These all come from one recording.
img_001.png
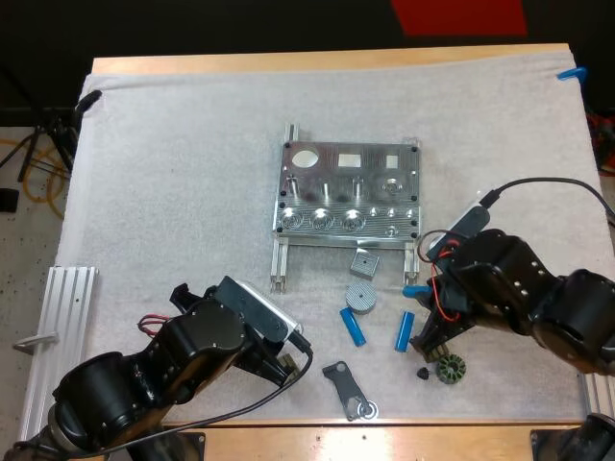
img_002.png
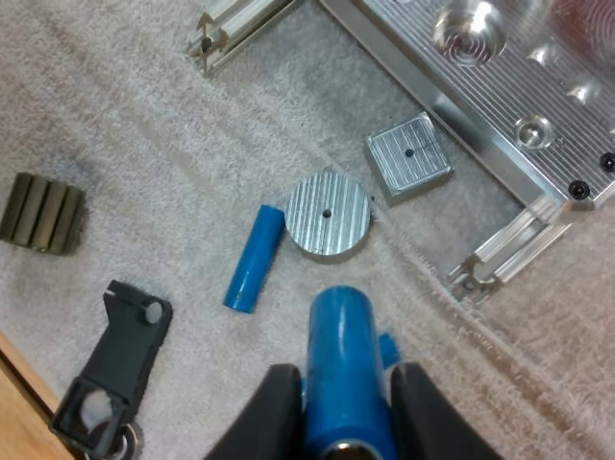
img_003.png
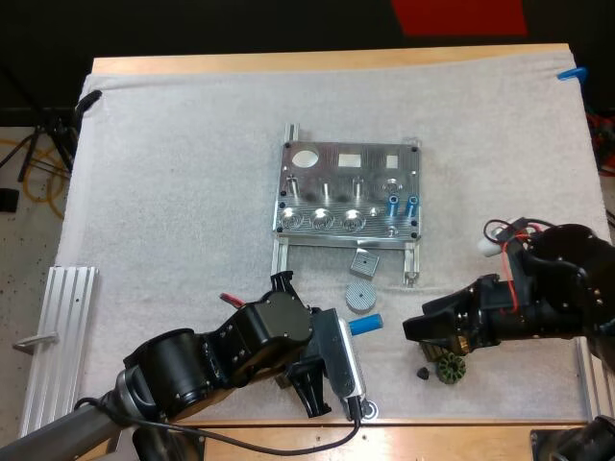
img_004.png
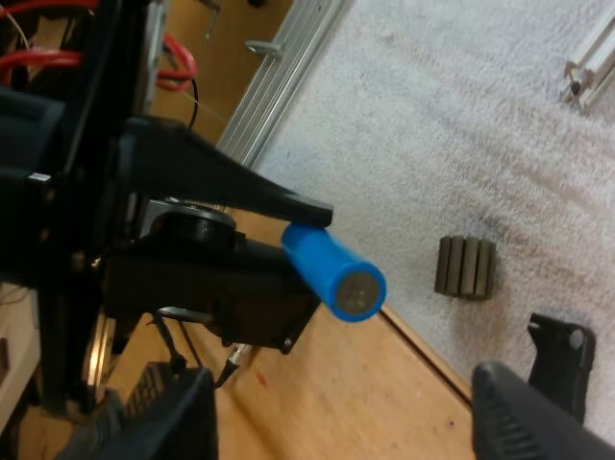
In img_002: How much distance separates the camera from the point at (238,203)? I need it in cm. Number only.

36.6

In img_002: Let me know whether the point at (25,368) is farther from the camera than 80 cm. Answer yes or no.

no

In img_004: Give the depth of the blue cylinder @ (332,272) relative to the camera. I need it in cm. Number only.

17.0

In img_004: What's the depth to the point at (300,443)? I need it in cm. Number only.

52.9

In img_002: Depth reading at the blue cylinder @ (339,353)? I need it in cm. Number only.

11.7

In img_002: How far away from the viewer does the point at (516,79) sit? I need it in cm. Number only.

31.2

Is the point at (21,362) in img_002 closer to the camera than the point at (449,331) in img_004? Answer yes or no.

yes

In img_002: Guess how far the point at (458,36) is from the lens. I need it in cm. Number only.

32.4

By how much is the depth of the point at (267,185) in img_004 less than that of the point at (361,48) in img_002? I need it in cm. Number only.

17.8

